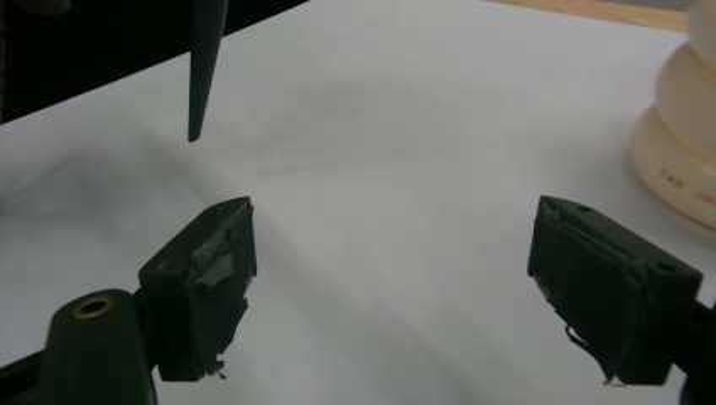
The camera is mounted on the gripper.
[request] I'd like the distance from the camera to the spot at pixel (375,122).
[reply] 11.0 inches
[request] At what distance from the camera does the spot at pixel (639,181) appear?
[reply] 7.8 inches
[request] I need to know: is the spot at pixel (110,306) over 4.1 inches from the camera?
[reply] no
[request] Depth estimate for the spot at pixel (431,319), please.
[reply] 6.5 inches
